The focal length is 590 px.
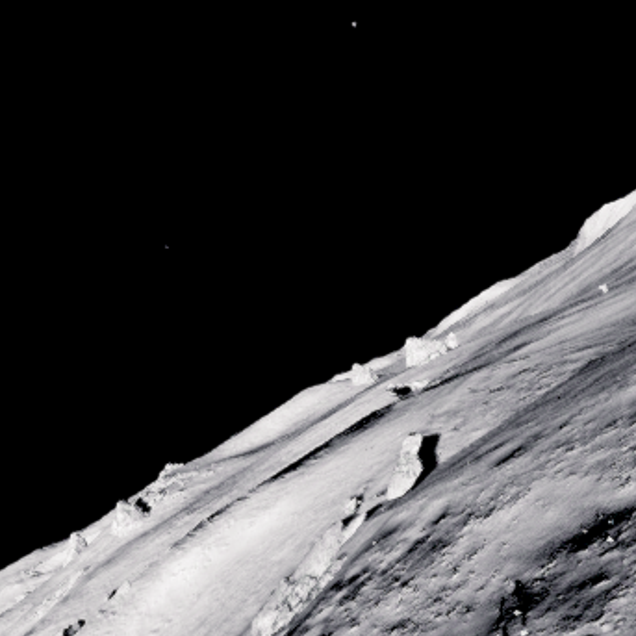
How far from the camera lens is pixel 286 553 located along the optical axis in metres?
13.5

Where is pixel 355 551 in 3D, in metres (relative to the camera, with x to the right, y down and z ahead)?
(0.61, 3.89, 9.47)

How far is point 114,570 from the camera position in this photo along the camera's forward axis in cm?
3992

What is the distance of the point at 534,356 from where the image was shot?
14.6m

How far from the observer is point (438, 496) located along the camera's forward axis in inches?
335

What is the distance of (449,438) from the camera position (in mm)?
13135

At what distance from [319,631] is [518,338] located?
18.5m

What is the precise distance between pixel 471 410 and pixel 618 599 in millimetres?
9823

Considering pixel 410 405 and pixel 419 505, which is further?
pixel 410 405

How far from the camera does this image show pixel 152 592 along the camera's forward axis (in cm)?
1782

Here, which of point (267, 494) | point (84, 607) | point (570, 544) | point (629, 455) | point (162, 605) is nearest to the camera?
point (570, 544)

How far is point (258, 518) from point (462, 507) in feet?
38.2

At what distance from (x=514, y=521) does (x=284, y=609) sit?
528 cm

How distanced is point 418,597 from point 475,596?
3.11 feet

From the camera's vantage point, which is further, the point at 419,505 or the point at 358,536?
the point at 358,536

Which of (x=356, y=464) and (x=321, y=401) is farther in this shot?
(x=321, y=401)

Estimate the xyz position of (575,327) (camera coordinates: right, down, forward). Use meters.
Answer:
(8.44, 0.44, 19.48)

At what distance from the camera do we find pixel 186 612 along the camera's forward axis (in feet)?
51.6

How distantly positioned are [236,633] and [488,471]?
7084 millimetres

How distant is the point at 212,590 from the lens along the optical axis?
1551 cm

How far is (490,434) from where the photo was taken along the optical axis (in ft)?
37.4

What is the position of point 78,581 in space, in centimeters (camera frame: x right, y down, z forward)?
(-2022, 2252, 4850)

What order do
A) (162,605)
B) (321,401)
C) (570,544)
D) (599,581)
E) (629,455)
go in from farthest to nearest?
(321,401)
(162,605)
(629,455)
(570,544)
(599,581)
